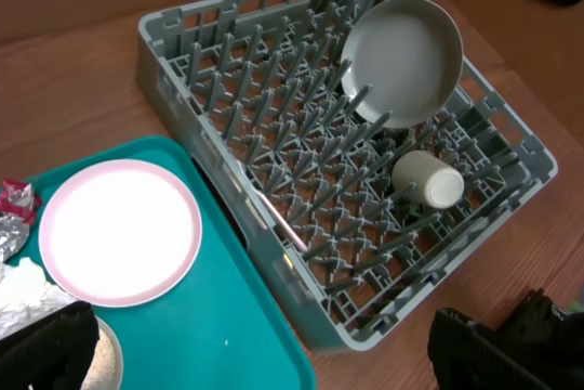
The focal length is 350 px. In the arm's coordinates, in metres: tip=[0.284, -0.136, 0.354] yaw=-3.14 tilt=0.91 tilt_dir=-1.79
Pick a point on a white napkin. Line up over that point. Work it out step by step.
White napkin: at (7, 296)
Spot straight below the gripper: (181, 344)
Error right in the picture ~ -0.182 m
Error up in the picture ~ 0.042 m
Picture right, in the arm's axes = (cos(yaw), sin(yaw)) = (cos(-3.14), sin(-3.14)) = (-1.000, -0.002)
Picture up, in the arm's axes = (-sin(yaw), cos(yaw)) = (0.002, -1.000)
Move = error right * picture right + error up * picture up = -0.182 * (-1.000, -0.002) + 0.042 * (0.002, -1.000) = (0.182, -0.042) m
Goal = tip + move = (0.284, -0.136) + (0.182, -0.042) = (0.466, -0.178) m
Length of the move = sqrt(0.182**2 + (-0.042)**2) = 0.187 m
Lined up to begin with (within 0.02 m)? 0.187 >= 0.02, so no
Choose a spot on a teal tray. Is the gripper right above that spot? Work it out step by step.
Teal tray: at (206, 339)
Spot straight below the gripper: (181, 344)
Error right in the picture ~ 0.029 m
Error up in the picture ~ 0.006 m
Picture right, in the arm's axes = (cos(yaw), sin(yaw)) = (cos(-3.14), sin(-3.14)) = (-1.000, -0.002)
Picture up, in the arm's axes = (-sin(yaw), cos(yaw)) = (0.002, -1.000)
Move = error right * picture right + error up * picture up = 0.029 * (-1.000, -0.002) + 0.006 * (0.002, -1.000) = (-0.029, -0.006) m
Goal = tip + move = (0.284, -0.136) + (-0.029, -0.006) = (0.255, -0.142) m
Length of the move = sqrt((-0.029)**2 + (-0.006)**2) = 0.030 m
Lined up (within 0.02 m)? 0.030 >= 0.02, so no
